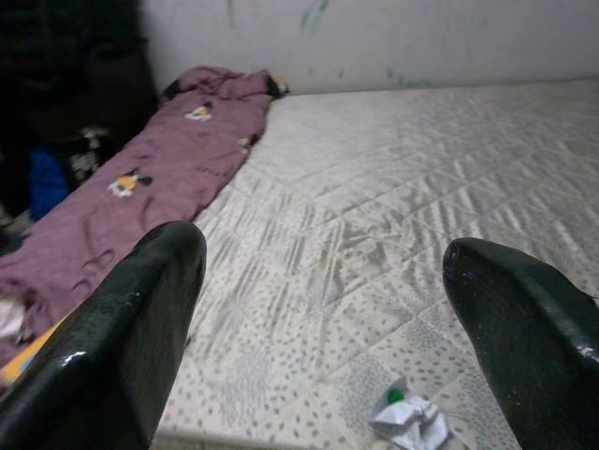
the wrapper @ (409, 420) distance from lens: 40.4cm.
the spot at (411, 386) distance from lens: 47.0cm.
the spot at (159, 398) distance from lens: 7.7cm.
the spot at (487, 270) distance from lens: 8.4cm.
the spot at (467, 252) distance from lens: 9.3cm.
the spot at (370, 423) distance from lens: 42.0cm.
